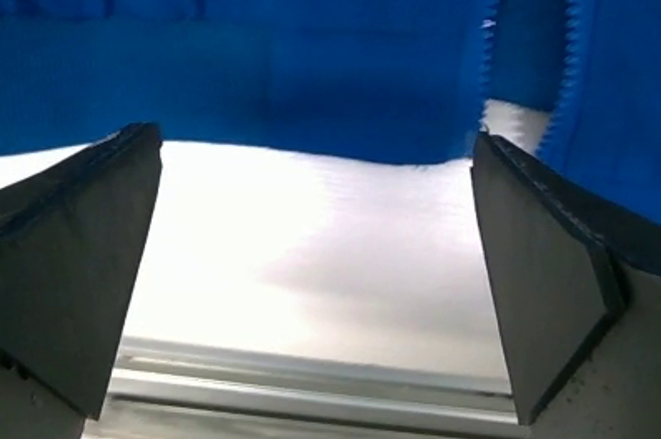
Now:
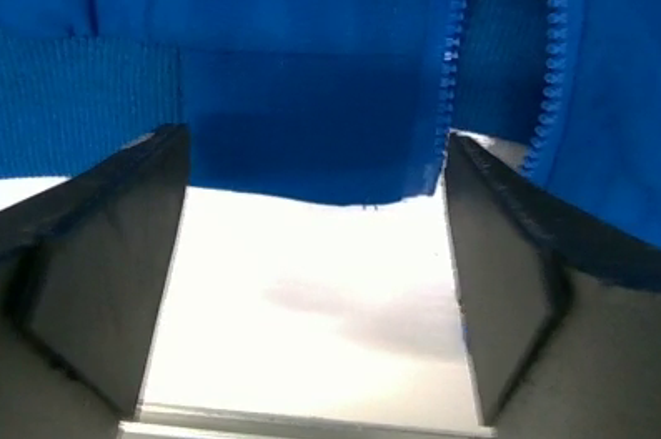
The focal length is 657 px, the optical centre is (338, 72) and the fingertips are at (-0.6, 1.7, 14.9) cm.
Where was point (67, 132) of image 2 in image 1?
[174, 99]
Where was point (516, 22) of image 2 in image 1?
[541, 7]
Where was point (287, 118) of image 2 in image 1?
[351, 87]
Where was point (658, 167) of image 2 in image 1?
out of view
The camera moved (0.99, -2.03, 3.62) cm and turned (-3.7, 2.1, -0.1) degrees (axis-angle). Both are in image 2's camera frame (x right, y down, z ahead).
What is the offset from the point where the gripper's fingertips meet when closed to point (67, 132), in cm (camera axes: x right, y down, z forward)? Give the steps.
Same point in image 1: (174, 99)
Lens distortion: small
With the camera's turn undone = (174, 99) rotated by (3.7, -2.1, 0.1) degrees = (148, 56)
Parallax in x = 148 - 67 = 81 px
Pixels from centre = 148 - 338 = -190 px
Depth = (focal length · move right - pixels from centre · move ahead) / parallax = (657 · 0.99 - (-190) · 3.62) / 81 = (650.43 - (-687.8)) / 81 = 1338.23 / 81 = 16.5 cm
Right of the camera = (x - centre x) · depth / focal length = (67 - 338) · 16.5 / 657 = -6.8 cm
Down from the camera = (y - centre y) · depth / focal length = (132 - 72) · 16.5 / 657 = 1.5 cm
Offset = (right, down, depth) - fingertips = (-6.8, 1.5, 16.5) - (-0.6, 1.7, 14.9) = (-6.2, -0.2, 1.6) cm
If I closed now, would that point be between the fingertips? no
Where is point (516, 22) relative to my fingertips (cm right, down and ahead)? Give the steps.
Same point in image 1: (541, 7)
Lens distortion: small
With the camera's turn undone = (541, 7) rotated by (3.7, -2.1, 0.1) degrees = (517, -35)
Parallax in y = -35 - 22 = -57 px
Pixels from centre = -35 - 72 = -107 px
Depth = (focal length · move down - pixels from centre · move ahead) / parallax = (657 · (-2.03) - (-107) · 3.62) / (-57) = (-1333.71 - (-387.34)) / (-57) = -946.37 / (-57) = 16.6 cm
Right of the camera = (x - centre x) · depth / focal length = (516 - 338) · 16.6 / 657 = 4.5 cm
Down from the camera = (y - centre y) · depth / focal length = (22 - 72) · 16.6 / 657 = -1.3 cm
Offset = (right, down, depth) - fingertips = (4.5, -1.3, 16.6) - (-0.6, 1.7, 14.9) = (5.1, -3.0, 1.7) cm
If I closed now, would that point be between the fingertips? no
